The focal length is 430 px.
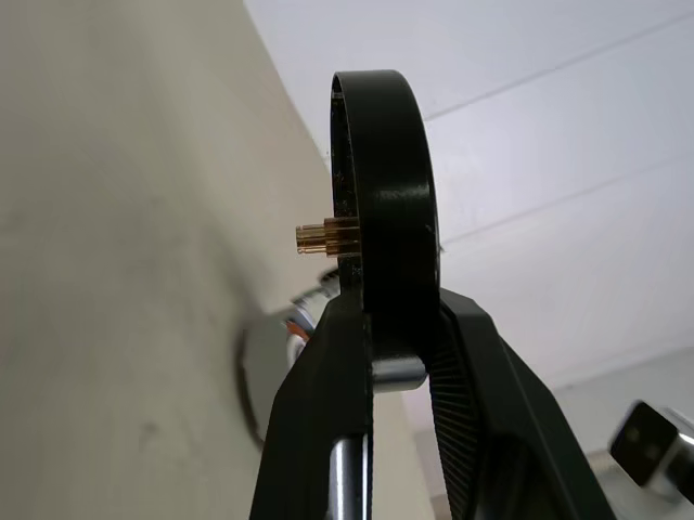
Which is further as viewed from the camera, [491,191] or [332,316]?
[491,191]

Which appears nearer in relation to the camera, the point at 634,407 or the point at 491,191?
the point at 634,407

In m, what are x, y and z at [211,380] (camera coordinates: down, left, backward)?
(0.055, 0.064, -0.200)

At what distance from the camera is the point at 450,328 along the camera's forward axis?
0.075m

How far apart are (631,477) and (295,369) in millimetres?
265

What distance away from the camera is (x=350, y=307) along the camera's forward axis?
0.083 meters

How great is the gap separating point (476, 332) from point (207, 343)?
165 millimetres

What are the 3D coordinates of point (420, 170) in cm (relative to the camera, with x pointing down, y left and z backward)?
(-1.8, -1.4, -8.1)

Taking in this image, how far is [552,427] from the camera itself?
62 millimetres

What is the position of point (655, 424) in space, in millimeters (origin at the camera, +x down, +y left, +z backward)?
(92, -180, -243)

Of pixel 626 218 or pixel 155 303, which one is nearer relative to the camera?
pixel 155 303

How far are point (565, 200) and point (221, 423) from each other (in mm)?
879

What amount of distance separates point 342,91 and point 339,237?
35 mm

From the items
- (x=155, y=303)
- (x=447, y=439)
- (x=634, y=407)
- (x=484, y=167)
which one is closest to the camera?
(x=447, y=439)

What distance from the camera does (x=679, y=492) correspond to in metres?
0.235

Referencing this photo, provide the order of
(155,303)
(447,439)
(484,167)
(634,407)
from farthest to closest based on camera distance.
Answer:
(484,167)
(634,407)
(155,303)
(447,439)

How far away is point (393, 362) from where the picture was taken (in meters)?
0.089

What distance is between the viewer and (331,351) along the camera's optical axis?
69 mm

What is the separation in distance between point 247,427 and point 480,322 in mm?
176

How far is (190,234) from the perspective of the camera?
22.7 centimetres

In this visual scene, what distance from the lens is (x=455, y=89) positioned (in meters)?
0.750

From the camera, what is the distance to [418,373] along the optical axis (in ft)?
0.306
